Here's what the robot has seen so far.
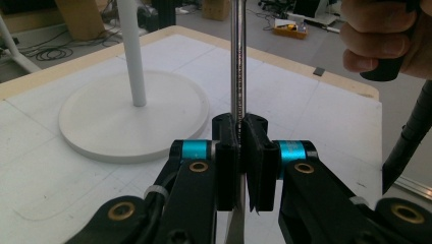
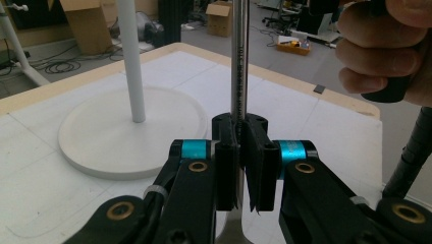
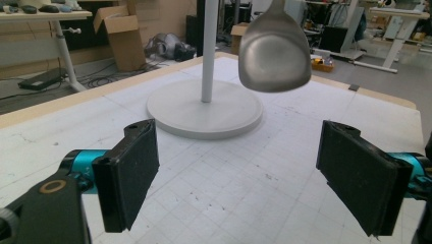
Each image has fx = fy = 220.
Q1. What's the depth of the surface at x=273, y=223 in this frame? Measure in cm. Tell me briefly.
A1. The depth is 21.7 centimetres.

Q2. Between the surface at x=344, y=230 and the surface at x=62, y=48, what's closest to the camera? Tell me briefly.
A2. The surface at x=344, y=230 is in front.

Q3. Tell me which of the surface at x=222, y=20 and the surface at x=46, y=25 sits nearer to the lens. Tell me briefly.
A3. The surface at x=46, y=25 is closer.

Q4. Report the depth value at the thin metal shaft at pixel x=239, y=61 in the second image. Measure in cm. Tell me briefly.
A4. The depth is 9.7 centimetres.

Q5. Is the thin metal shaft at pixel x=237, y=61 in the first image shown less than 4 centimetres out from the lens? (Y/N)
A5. N.

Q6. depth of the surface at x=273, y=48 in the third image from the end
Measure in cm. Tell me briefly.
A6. I'd say 235.4 centimetres.

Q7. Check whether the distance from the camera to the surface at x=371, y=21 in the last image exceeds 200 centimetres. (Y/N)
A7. Y.

